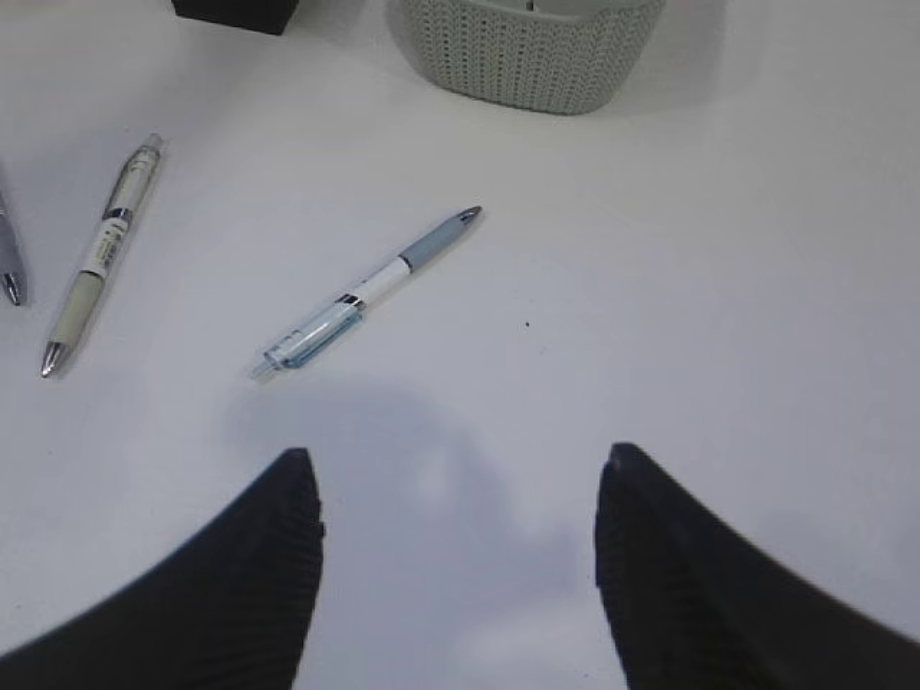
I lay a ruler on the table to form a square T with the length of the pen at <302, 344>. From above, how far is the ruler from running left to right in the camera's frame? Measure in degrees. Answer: 44 deg
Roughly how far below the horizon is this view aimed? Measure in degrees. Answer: 63 deg
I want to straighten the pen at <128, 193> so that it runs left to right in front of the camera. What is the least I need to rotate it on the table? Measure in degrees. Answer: 84 deg
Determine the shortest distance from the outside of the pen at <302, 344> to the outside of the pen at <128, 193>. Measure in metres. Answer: 0.085 meters
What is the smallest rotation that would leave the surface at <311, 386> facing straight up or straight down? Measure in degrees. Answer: 0 deg
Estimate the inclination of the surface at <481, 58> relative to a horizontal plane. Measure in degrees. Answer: 79 deg
